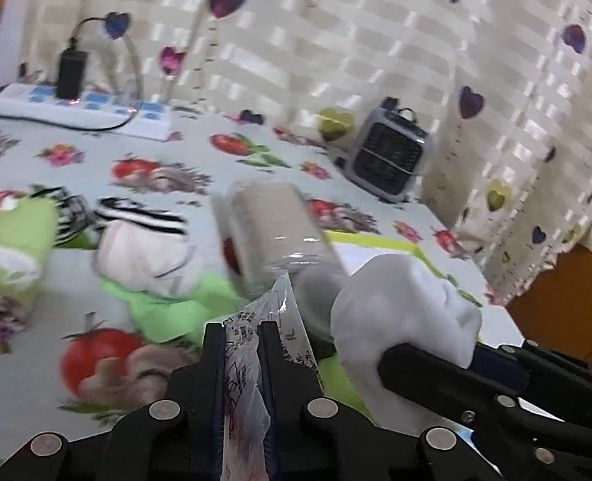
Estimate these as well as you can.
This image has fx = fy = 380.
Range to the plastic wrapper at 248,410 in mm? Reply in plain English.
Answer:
The camera is 96 mm from the plastic wrapper at 248,410.
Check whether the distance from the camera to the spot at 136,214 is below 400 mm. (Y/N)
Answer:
Y
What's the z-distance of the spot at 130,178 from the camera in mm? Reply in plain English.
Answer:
The spot at 130,178 sits about 394 mm away.
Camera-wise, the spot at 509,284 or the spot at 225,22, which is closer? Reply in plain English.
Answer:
It's the spot at 225,22.
